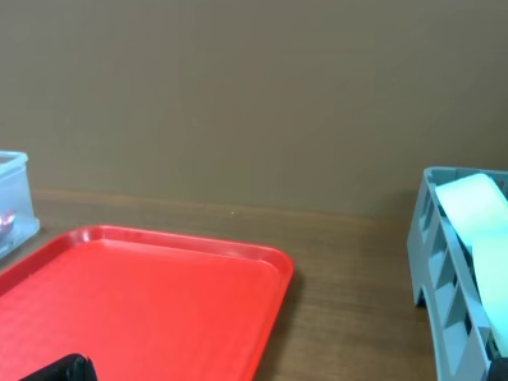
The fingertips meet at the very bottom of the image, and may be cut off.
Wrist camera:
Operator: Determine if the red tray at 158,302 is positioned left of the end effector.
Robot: Yes.
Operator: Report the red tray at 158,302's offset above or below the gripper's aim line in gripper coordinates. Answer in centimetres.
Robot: 17.6 cm down.
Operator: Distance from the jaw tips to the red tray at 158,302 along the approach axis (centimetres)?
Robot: 27.6 cm.
